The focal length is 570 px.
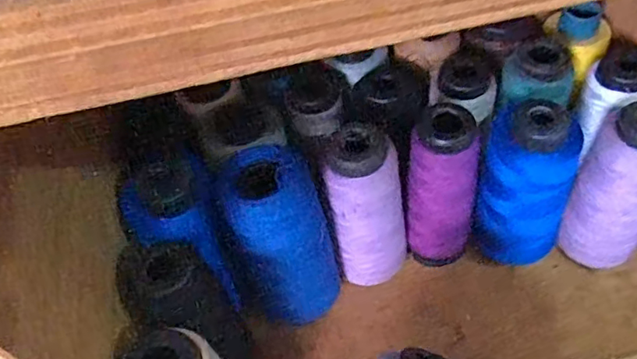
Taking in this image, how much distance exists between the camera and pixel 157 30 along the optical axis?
0.348 ft

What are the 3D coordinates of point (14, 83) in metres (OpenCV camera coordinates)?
(-0.054, -0.017, 0.107)

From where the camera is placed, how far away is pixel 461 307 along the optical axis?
1.174 feet

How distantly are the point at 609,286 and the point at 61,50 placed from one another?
1.163 ft

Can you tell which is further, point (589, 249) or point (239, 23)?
point (589, 249)

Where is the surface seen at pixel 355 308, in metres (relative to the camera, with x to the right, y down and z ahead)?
(0.025, 0.084, 0.362)

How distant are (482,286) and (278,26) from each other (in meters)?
0.295

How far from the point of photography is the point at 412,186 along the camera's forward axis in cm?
33.5

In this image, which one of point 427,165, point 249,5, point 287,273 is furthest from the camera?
point 287,273

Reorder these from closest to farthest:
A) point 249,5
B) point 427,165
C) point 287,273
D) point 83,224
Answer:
1. point 249,5
2. point 83,224
3. point 427,165
4. point 287,273

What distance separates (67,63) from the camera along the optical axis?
0.350 feet

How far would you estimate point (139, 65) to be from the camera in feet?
0.360

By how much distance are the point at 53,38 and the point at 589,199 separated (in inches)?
12.02

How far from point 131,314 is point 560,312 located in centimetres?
25.3

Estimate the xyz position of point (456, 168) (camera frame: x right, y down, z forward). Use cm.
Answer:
(7.8, -0.6, 31.0)

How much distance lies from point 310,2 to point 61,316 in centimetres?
16.0

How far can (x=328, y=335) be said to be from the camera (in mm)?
354

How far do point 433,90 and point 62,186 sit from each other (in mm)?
206

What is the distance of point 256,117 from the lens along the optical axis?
1.098 ft

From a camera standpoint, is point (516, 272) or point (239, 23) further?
point (516, 272)

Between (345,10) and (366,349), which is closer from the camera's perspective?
(345,10)

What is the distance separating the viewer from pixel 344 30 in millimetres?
113

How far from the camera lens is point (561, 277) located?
0.359m
